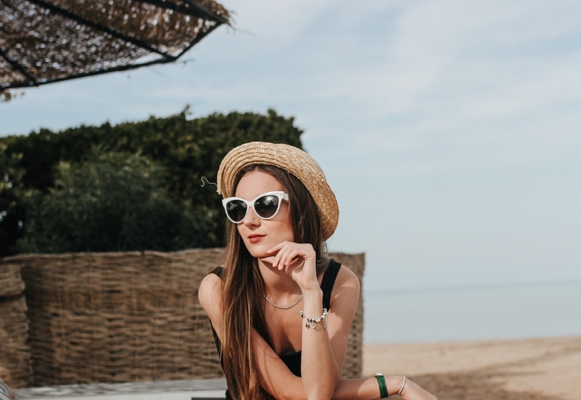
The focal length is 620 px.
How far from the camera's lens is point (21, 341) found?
15.7 ft

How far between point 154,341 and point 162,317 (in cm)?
21

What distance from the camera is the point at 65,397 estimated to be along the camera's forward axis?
3200mm

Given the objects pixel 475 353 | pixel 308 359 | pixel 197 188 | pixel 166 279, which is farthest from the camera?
pixel 475 353

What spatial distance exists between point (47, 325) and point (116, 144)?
2141 mm

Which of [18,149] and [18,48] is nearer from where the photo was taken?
[18,48]

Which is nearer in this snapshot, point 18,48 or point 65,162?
point 18,48

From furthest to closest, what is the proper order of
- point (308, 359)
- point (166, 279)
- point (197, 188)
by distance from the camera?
point (197, 188) → point (166, 279) → point (308, 359)

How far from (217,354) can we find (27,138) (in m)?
3.27

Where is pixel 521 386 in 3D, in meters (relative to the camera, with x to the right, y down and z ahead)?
(2.26, 1.83, 6.08)

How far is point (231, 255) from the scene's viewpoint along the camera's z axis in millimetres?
2217

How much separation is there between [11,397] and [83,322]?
163cm

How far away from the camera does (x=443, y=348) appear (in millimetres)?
9132

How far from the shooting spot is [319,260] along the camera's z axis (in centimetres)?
233

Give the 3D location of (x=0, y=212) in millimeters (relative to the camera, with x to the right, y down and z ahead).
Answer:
(-2790, 122, 5925)

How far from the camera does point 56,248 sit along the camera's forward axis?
5.37 meters

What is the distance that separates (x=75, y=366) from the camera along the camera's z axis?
4.94 meters

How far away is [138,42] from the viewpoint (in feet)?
16.9

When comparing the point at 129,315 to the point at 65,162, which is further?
the point at 65,162

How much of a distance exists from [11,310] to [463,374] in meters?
4.67

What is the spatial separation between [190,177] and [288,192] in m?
4.12

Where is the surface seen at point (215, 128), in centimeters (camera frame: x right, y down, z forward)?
(-74, -71, 615)

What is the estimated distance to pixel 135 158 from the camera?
556 cm
